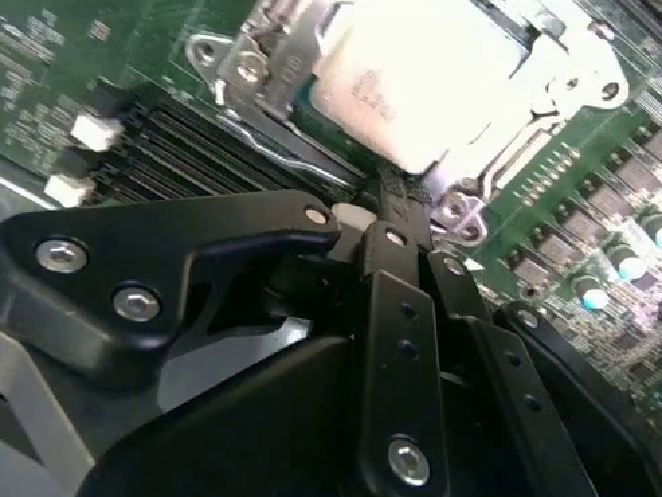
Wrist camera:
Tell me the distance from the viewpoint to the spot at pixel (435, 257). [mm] ~124 mm
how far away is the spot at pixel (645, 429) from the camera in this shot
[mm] ~95 mm
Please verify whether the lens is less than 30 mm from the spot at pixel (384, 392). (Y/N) N
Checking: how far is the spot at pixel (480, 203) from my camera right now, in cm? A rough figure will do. ~15 cm
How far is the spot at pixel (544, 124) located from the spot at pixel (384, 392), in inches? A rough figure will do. ~4 in
